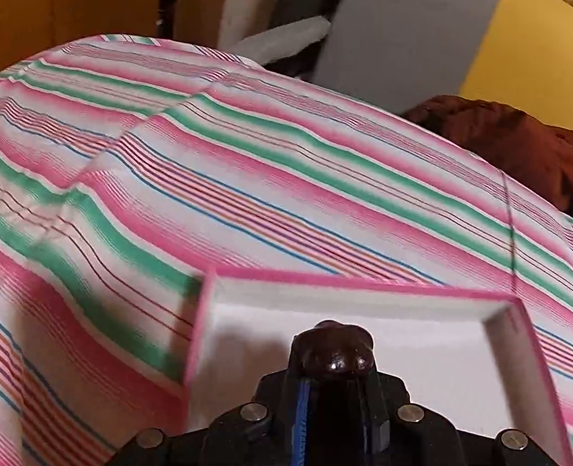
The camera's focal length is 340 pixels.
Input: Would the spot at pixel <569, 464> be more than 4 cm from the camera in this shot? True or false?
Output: True
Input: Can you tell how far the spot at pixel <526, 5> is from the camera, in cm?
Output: 55.6
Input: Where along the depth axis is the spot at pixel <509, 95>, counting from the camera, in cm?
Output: 69.4
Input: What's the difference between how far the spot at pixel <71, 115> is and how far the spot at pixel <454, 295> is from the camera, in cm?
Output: 11.4
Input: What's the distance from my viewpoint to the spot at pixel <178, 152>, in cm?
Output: 26.4
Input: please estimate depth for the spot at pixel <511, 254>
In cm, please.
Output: 24.4
